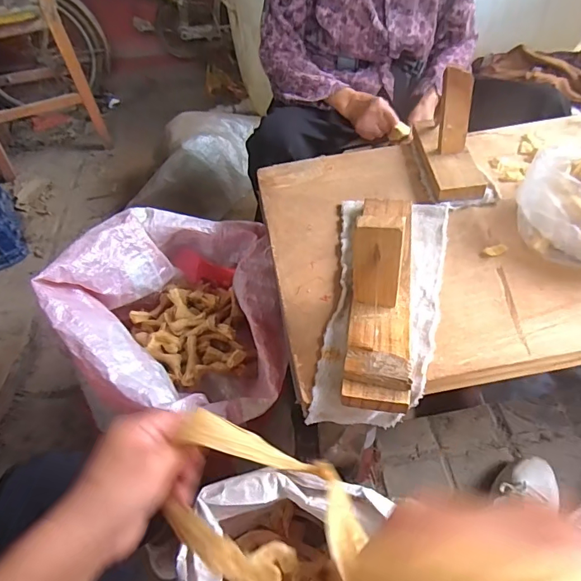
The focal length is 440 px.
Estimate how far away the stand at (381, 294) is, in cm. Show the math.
Opposite edges: (387, 199), (373, 410)
Physical span ≈ 20.6 cm
Span in pixels = √((387 - 373)² + (410 - 199)²) = 211 px
Depth = focal length × physical span / span in pixels = 440 × 20.6 / 211 = 43.0 cm
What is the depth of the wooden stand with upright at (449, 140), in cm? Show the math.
Opposite edges: (449, 66), (468, 200)
Physical span ≈ 17.5 cm
Span in pixels = √((468 - 449)² + (200 - 66)²) = 135 px
Depth = focal length × physical span / span in pixels = 440 × 17.5 / 135 = 57.0 cm
